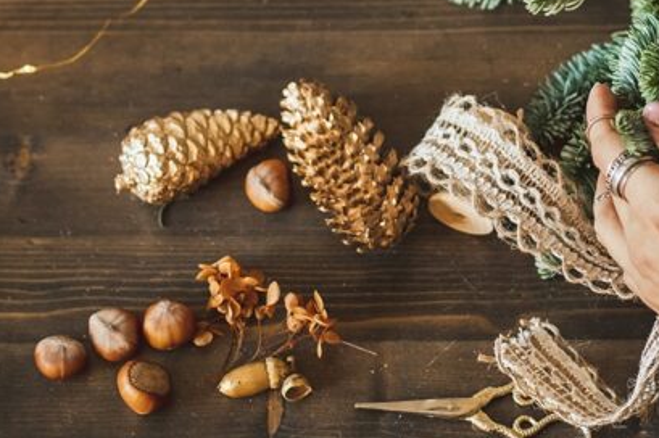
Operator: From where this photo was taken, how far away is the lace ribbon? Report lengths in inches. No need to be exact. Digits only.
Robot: 41
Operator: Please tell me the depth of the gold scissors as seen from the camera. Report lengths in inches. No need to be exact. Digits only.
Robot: 41
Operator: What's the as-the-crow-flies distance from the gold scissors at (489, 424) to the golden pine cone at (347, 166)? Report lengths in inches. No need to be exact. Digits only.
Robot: 5
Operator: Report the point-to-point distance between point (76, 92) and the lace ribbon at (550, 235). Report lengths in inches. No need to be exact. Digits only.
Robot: 10
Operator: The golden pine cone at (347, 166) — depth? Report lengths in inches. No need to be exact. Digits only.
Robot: 42
